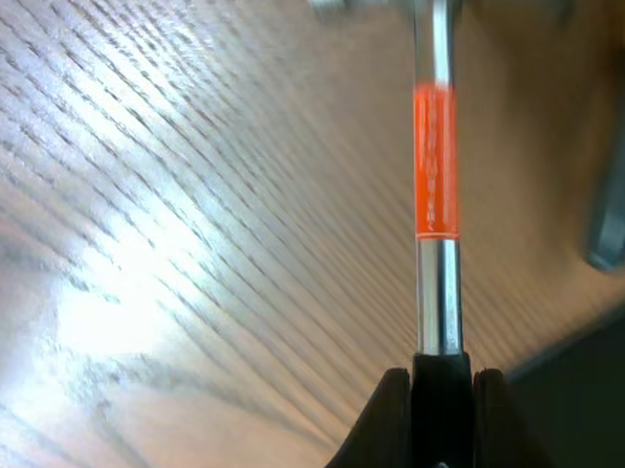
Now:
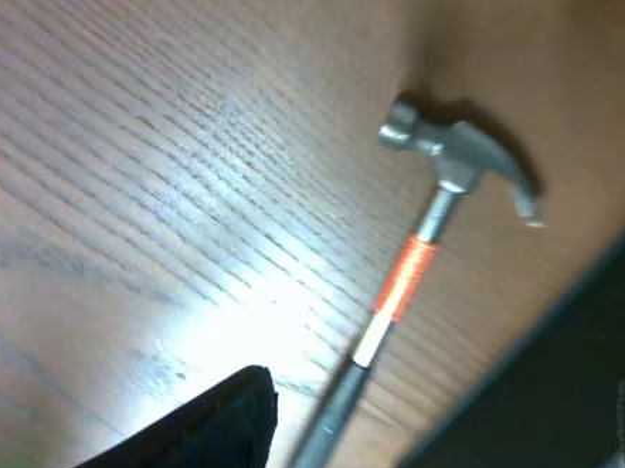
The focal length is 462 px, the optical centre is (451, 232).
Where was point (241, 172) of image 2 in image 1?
[235, 189]
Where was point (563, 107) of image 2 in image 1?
[576, 195]
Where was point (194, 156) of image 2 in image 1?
[184, 163]
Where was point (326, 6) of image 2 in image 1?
[375, 45]
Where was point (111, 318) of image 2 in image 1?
[39, 308]
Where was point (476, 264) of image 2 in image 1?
hidden
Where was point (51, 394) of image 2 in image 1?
out of view
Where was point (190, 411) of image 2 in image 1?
on the gripper
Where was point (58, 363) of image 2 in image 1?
out of view
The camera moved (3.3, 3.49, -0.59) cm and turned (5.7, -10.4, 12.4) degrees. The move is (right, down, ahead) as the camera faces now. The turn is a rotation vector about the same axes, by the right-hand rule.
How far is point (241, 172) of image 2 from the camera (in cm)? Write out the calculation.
In image 1: (235, 189)
Lens distortion: small
Without the rotation = (235, 189) rotated by (-5.7, 10.4, -12.4) degrees = (331, 272)
Shift in y = 272 - 172 = 100 px
Pixels from centre = 272 - 232 = 40 px
Depth = (focal length * move down - pixels from centre * move ahead) / shift = (462 * 3.49 - 40 * (-0.59)) / 100 = (1612.38 - (-23.6)) / 100 = 1635.98 / 100 = 16.4 cm
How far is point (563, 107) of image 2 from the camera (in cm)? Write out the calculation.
In image 1: (576, 195)
Lens distortion: small
Without the rotation = (576, 195) rotated by (-5.7, 10.4, -12.4) degrees = (663, 203)
Shift in x = 663 - 563 = 100 px
Pixels from centre = 663 - 451 = 212 px
Depth = (focal length * move right - pixels from centre * move ahead) / shift = (462 * 3.3 - 212 * (-0.59)) / 100 = (1524.6 - (-125.08)) / 100 = 1649.68 / 100 = 16.5 cm
